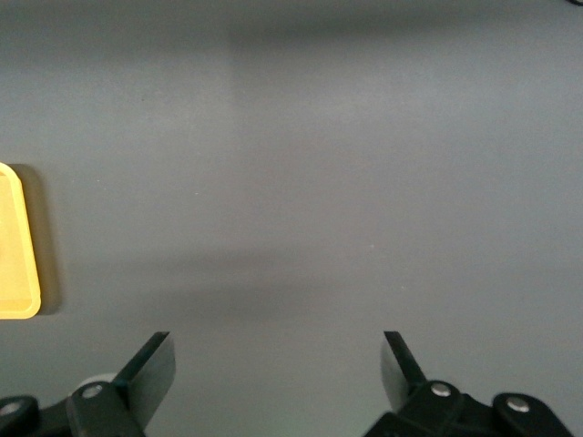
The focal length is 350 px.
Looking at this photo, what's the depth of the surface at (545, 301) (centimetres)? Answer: 56.1
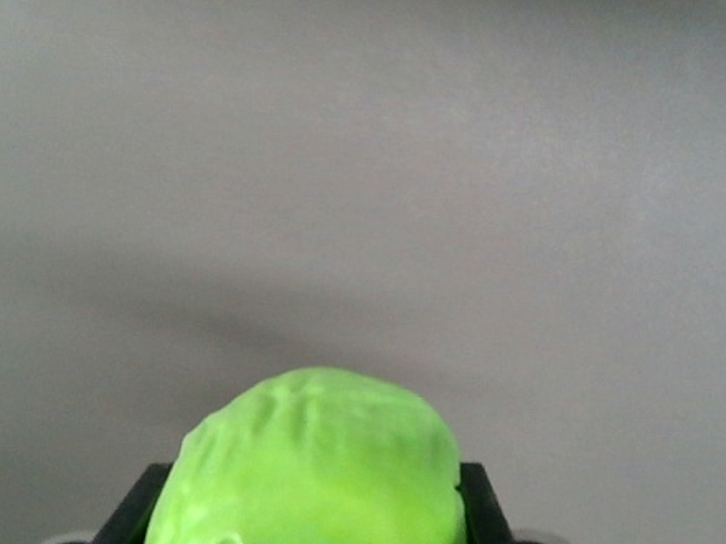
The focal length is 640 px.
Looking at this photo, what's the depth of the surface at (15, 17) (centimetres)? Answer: 40.1
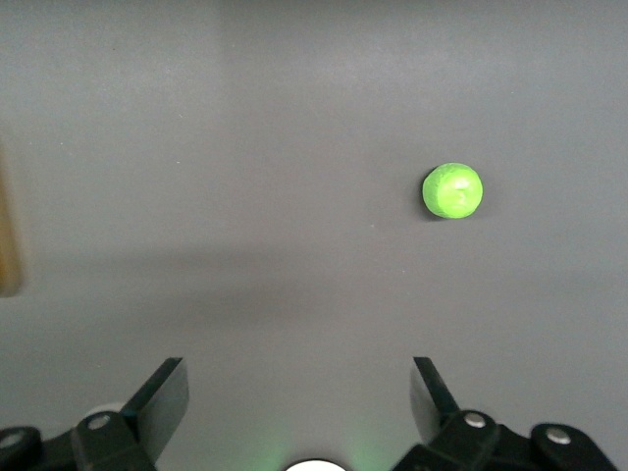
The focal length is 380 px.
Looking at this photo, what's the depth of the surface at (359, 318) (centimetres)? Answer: 59.5
